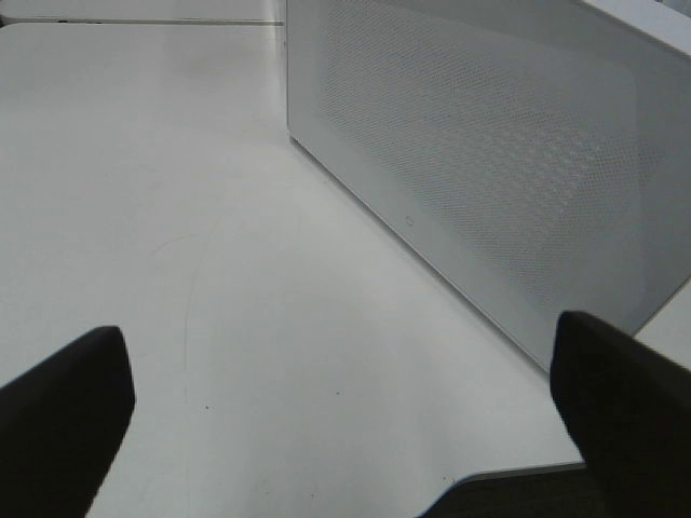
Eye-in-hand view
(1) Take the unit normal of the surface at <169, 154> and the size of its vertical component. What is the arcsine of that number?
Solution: About 90°
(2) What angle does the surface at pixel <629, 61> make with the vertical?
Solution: About 0°
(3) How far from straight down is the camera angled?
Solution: About 37°
